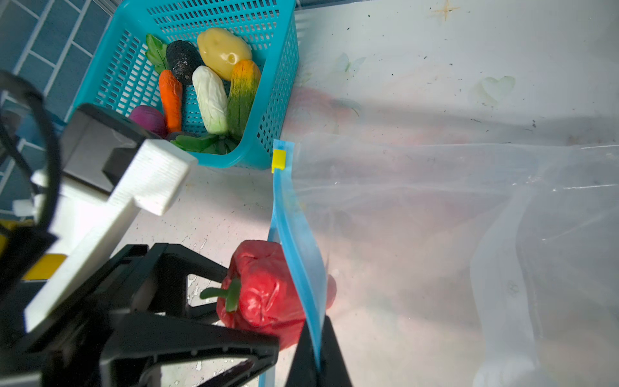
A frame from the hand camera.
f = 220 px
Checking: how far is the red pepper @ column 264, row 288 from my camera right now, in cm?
~12.3 cm
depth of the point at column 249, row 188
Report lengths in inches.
~13.3 in
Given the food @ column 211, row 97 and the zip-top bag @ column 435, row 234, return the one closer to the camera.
the zip-top bag
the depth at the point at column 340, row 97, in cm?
~32.7 cm
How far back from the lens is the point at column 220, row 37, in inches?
~13.5 in
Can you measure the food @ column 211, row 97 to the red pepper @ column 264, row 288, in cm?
~32.6 cm
